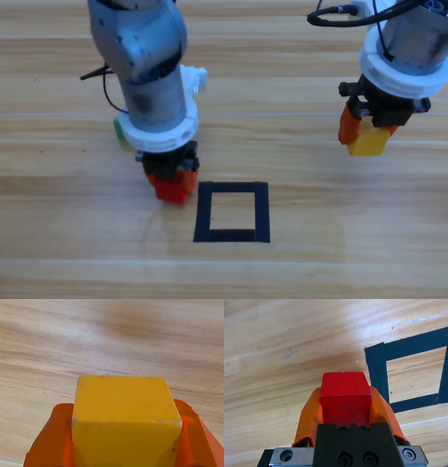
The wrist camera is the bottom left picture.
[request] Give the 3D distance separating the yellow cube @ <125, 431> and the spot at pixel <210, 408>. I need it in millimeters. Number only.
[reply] 155
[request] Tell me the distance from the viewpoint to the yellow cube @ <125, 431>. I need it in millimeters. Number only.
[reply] 117
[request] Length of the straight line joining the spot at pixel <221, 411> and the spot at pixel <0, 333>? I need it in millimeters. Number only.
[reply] 183
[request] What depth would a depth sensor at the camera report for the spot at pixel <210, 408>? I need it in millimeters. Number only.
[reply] 254
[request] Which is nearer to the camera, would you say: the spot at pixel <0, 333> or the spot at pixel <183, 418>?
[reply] spot at pixel <183, 418>
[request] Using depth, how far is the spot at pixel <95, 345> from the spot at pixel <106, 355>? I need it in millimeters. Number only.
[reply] 11
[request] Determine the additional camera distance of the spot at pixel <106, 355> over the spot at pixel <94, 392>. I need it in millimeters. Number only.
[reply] 109
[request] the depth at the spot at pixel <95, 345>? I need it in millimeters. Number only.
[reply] 238
